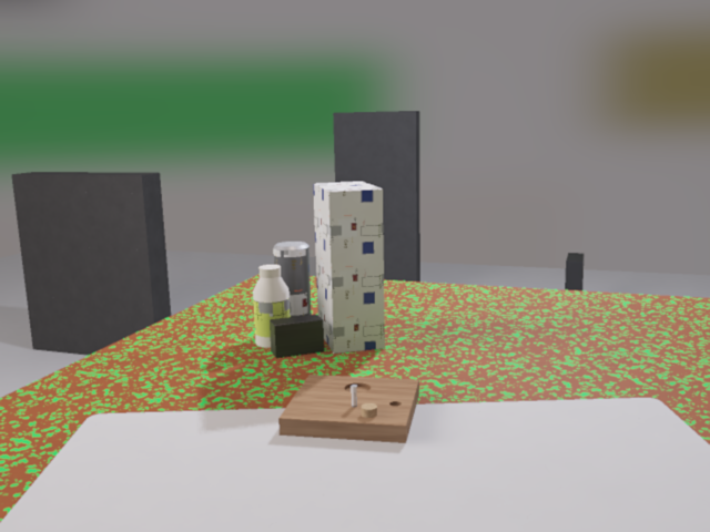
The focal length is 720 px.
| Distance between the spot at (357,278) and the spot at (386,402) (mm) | 245 millimeters |
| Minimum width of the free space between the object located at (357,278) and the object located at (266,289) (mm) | 48 millimeters |
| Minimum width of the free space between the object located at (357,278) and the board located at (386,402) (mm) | 131 millimeters |
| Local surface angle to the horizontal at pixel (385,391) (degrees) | 0° |
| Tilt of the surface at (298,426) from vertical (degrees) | 0° |
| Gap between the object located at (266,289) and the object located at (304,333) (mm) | 18 millimeters |
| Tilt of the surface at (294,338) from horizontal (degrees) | 90° |
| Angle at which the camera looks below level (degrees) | 12° |
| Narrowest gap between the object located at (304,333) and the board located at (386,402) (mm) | 125 millimeters |
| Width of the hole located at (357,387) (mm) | 30 millimeters |
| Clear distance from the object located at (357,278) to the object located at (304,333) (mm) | 11 millimeters |
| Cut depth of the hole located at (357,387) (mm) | 5 millimeters |
